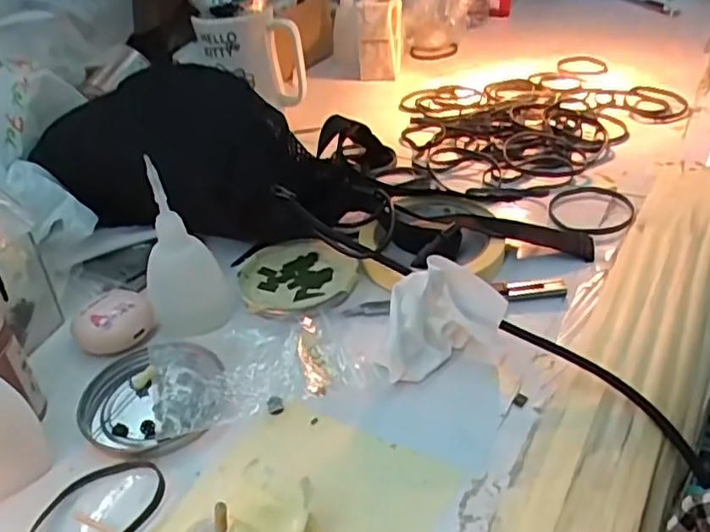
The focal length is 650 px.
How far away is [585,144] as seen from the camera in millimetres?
567

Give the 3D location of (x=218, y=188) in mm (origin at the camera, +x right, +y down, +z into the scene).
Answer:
(-99, -56, 472)

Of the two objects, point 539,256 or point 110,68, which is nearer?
point 539,256

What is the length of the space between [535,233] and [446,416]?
16.5cm

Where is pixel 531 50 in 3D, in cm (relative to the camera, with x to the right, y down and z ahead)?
(28.2, -34.4, 104.0)

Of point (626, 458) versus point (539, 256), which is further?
point (539, 256)

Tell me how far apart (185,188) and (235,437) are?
0.225 meters

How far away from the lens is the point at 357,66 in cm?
79.1

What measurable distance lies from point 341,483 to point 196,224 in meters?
0.257

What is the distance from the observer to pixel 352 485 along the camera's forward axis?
311mm

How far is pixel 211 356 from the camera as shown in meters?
0.384

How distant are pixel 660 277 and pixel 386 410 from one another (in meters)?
0.197

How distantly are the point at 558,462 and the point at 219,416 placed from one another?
17.0cm

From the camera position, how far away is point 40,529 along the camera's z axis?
1.003ft

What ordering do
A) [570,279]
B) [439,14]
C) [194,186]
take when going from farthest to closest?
[439,14], [194,186], [570,279]

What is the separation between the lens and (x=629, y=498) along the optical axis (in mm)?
294

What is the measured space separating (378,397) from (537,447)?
0.086 m

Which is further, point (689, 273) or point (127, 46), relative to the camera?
point (127, 46)

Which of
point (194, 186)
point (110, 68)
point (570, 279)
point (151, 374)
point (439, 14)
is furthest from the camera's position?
point (439, 14)

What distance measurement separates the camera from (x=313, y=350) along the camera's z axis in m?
0.379

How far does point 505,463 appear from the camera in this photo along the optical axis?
0.312m

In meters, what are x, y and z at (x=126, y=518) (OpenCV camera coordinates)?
(-0.107, 0.119, 0.307)

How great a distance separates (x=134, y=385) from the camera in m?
0.379
